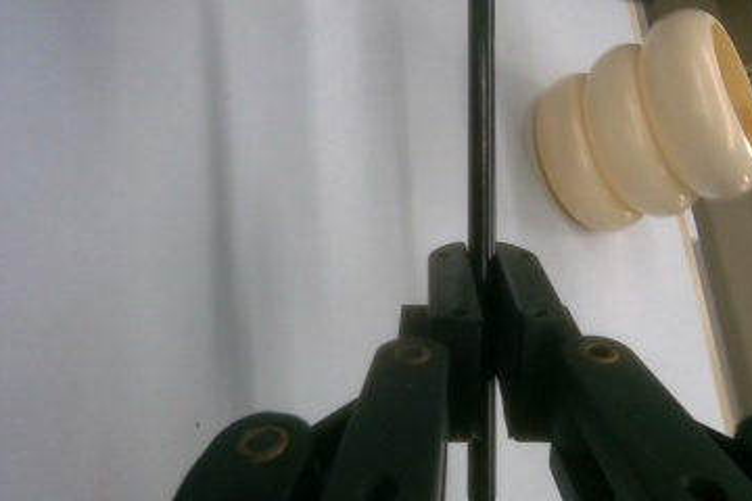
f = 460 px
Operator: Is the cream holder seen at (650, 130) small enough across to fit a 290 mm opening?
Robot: yep
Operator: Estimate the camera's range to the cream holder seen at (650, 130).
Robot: 22.3 cm
